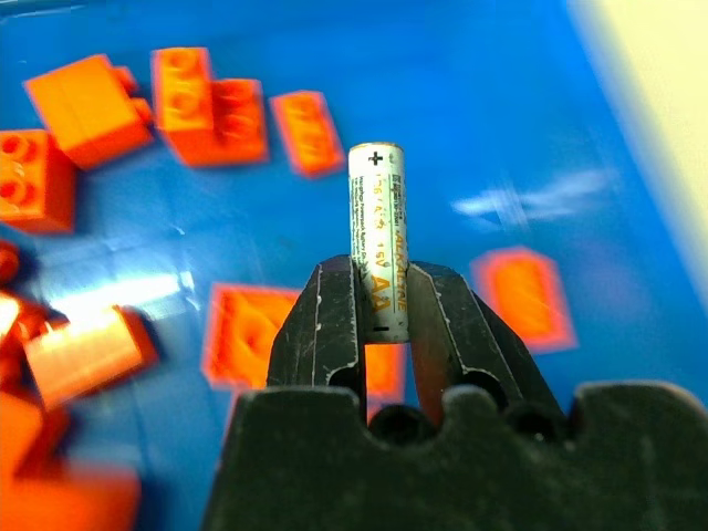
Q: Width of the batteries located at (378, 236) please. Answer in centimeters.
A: 1.4cm.
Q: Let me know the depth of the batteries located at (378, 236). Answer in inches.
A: 4.2in.
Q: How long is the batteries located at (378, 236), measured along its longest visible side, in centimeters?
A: 5.1cm.
